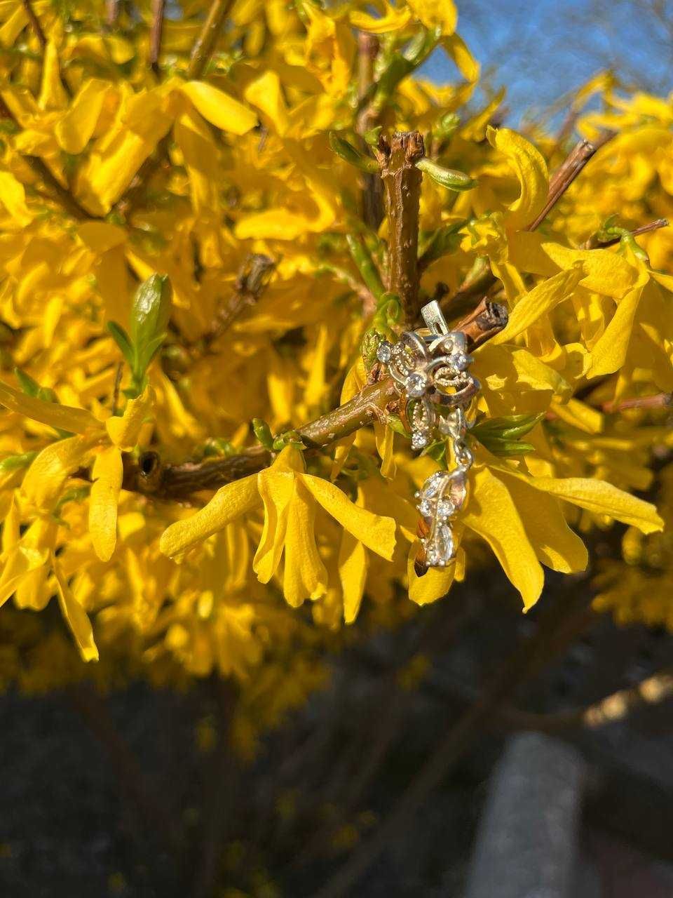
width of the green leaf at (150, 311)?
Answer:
0.006 m
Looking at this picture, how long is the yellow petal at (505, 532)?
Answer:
0.020 m
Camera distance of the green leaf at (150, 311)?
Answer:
0.176 m
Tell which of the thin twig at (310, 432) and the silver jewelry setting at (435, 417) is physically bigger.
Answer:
the thin twig
